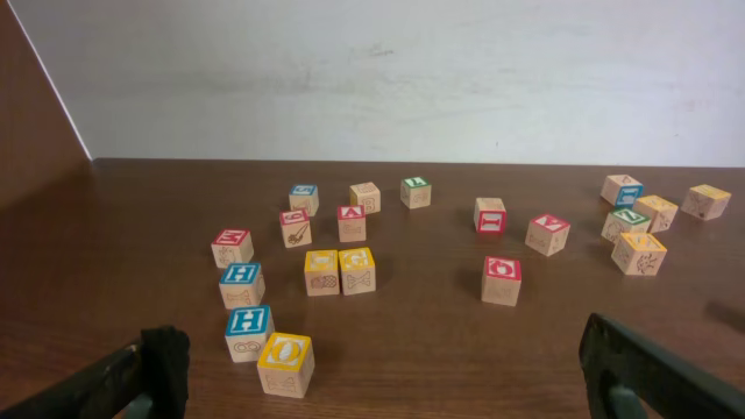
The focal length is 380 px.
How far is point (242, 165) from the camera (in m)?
0.65
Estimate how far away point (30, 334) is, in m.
0.33
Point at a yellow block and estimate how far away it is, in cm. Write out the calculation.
Pixel: (285, 348)
Opposite edges: (282, 369), (287, 334)
Size in the image = sqrt((287 - 282)^2 + (369 - 334)^2) = 35 px
True size ≈ 2.5 cm
Depth = focal length * true size / size in the image = 380 * 2.5 / 35 = 27.1 cm
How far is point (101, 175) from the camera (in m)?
0.64
